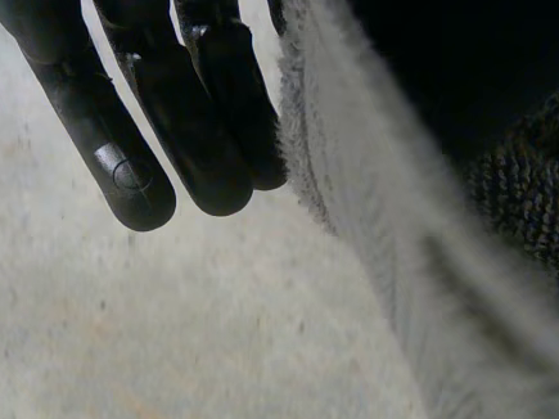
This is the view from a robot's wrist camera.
[request] distance camera the spot at <9, 238>
[reply] 30.6 inches
[request] How far does the spot at <61, 180> lie from the point of view of this shot?
[reply] 31.3 inches
[request] In this picture, how far from the camera is the spot at <202, 310>?
[reply] 27.7 inches
[request] Could you estimate how far the spot at <341, 386> is from the camera?
[reply] 25.6 inches
[request] Compute the depth of the spot at <71, 352> in camera coordinates.
[reply] 27.9 inches
